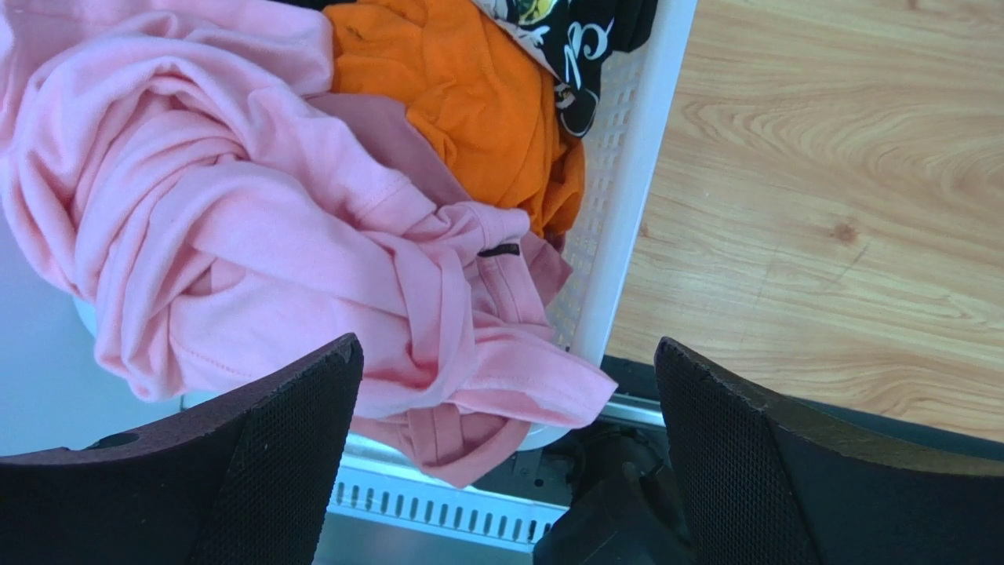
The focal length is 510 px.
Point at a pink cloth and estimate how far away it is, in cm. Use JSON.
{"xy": [207, 210], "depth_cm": 19.3}
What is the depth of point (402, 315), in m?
0.195
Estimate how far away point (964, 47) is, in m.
0.309
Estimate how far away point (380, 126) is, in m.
0.231
